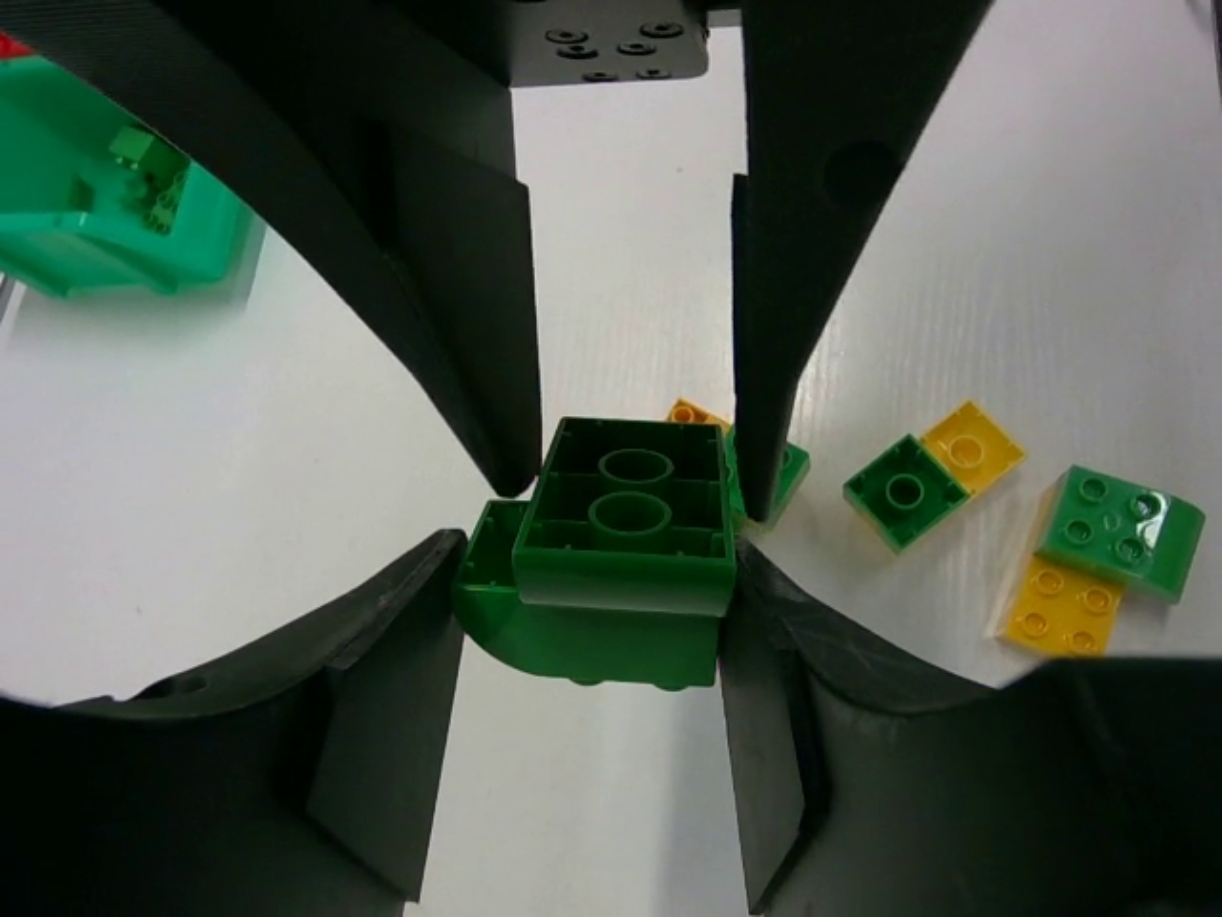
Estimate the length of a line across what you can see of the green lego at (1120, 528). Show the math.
Actual size ≈ 3.3 cm
Endpoints: (1104, 577), (1136, 485)
Size in the image = √((1136 - 1104)² + (577 - 485)²) = 97 px
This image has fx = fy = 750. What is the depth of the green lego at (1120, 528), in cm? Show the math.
Depth = focal length · actual size / size in the image = 750 · 3.3 / 97 = 25.5 cm
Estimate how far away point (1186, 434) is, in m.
0.28
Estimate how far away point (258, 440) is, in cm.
40.5
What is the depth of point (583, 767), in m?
0.31
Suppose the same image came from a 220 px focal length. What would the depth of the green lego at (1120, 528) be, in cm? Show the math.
Depth = focal length · actual size / size in the image = 220 · 3.3 / 97 = 7.5 cm
